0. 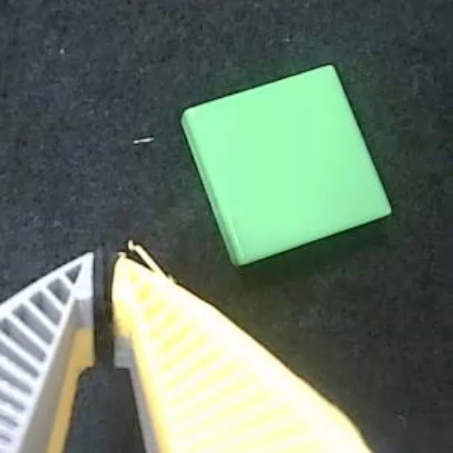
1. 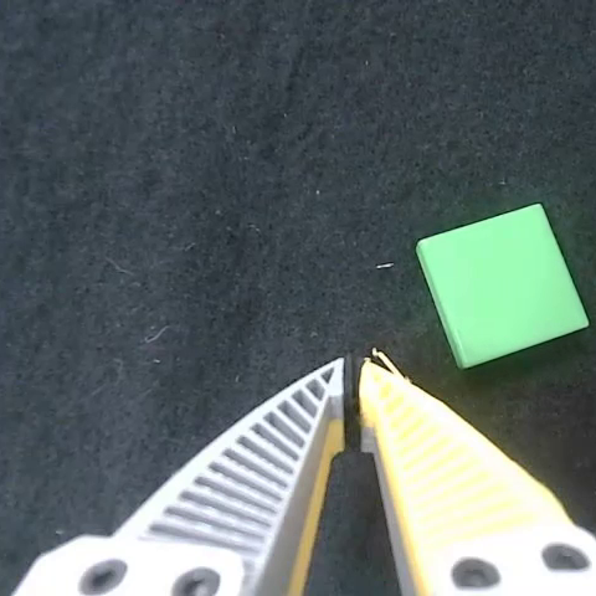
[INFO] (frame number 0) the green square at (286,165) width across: 35 millimetres
